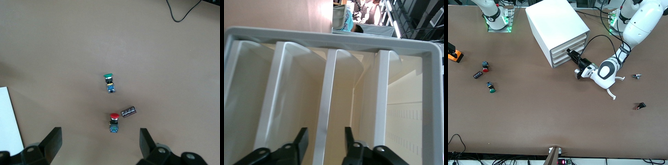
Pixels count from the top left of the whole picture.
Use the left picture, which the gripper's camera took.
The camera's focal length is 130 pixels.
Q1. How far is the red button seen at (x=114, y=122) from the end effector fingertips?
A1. About 16.6 inches.

